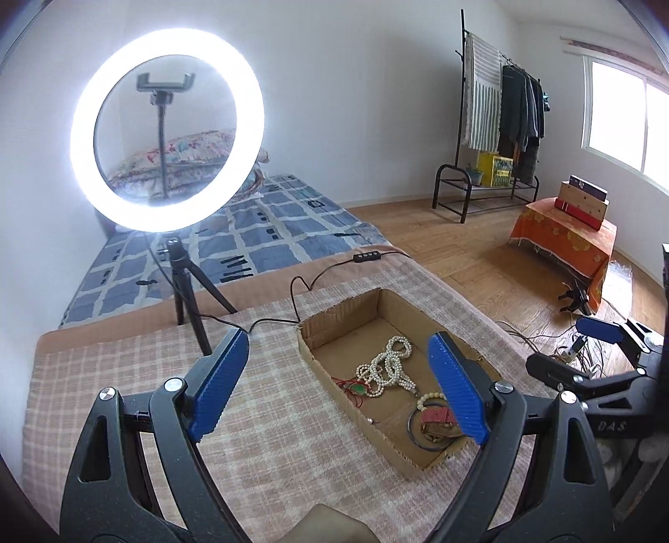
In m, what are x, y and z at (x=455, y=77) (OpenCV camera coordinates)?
(1.045, -1.627, 1.630)

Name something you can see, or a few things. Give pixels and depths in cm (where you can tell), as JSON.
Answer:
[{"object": "pink checked cloth", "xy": [272, 439], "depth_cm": 25.6}, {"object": "dark bangle", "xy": [418, 435]}, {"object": "coiled pearl necklace", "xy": [387, 368]}, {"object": "lit ring light", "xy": [167, 130]}, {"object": "open cardboard box", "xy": [376, 318], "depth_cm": 43.7}, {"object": "red watch strap", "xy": [437, 420], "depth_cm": 22.4}]

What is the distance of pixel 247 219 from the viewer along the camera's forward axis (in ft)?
2.916

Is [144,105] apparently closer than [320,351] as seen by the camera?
No

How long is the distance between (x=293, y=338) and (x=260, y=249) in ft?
1.194

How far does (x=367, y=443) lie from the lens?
0.254 meters

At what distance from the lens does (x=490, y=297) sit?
0.995 meters

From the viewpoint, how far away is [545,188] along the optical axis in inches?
82.72

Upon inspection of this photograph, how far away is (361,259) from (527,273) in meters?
1.144

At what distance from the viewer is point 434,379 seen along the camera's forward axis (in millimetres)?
326

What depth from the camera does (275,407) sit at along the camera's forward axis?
29.6 centimetres

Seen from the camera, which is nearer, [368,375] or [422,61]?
[368,375]

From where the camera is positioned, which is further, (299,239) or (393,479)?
(299,239)

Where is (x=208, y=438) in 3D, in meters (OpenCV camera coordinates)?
(-0.162, 0.224, 0.242)

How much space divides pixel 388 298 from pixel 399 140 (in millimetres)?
1722

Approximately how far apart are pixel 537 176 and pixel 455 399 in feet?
10.615

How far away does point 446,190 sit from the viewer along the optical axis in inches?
84.05

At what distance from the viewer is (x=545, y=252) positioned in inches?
47.76
